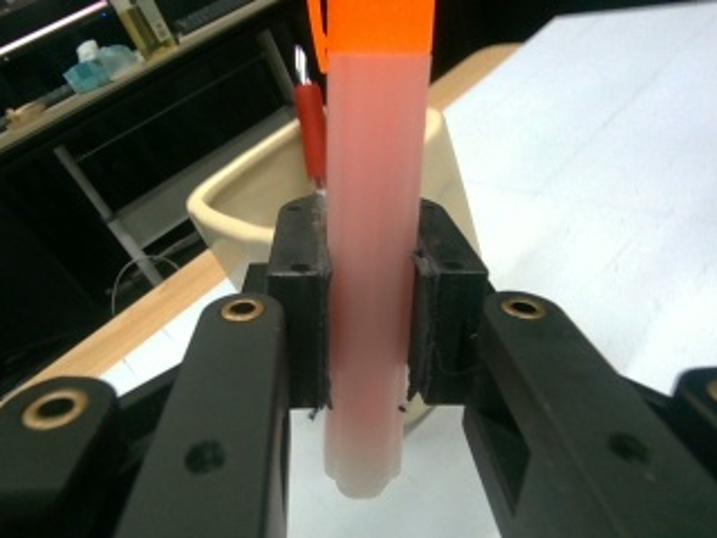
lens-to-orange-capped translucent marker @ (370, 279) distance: 3.6 inches
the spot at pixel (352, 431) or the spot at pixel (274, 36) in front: the spot at pixel (352, 431)
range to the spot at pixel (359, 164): 3.3 inches
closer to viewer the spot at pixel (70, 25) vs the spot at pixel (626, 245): the spot at pixel (626, 245)
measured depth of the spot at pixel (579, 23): 19.1 inches
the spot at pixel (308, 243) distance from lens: 3.8 inches
